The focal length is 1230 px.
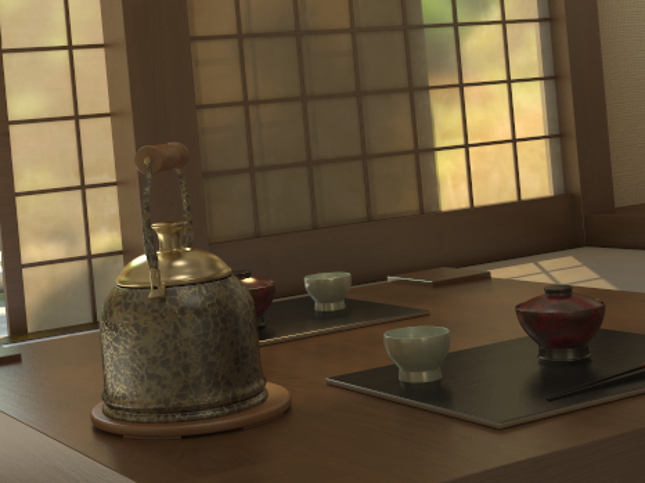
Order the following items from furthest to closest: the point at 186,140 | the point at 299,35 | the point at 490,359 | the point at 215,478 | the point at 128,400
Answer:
the point at 299,35, the point at 186,140, the point at 490,359, the point at 128,400, the point at 215,478

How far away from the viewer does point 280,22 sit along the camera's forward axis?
4.61 metres

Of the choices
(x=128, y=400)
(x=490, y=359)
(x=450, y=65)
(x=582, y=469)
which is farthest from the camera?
(x=450, y=65)

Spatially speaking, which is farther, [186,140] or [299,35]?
[299,35]

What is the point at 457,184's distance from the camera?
5.09 m

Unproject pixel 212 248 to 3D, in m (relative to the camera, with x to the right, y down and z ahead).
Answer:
(-0.40, 0.03, 4.43)

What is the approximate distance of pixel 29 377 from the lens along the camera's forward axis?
5.30ft

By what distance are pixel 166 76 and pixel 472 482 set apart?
132 inches

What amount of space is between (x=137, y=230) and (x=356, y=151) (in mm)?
1005

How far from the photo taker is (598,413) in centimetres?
124

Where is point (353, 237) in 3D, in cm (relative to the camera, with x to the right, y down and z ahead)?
(12, -2, 476)

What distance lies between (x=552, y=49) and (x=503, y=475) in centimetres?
446

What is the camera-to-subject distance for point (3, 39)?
413cm

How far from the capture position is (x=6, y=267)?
416cm

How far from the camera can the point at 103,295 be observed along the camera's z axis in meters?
4.37

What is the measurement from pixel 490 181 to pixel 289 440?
4068mm

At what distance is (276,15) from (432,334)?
3311mm

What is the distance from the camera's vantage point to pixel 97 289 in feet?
14.3

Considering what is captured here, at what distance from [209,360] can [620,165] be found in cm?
455

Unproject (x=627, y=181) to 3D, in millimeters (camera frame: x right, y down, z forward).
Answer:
(1341, -270, 5589)

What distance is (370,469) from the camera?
3.60 feet

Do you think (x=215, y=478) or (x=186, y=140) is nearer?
(x=215, y=478)

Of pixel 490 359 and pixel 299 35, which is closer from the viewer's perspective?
pixel 490 359
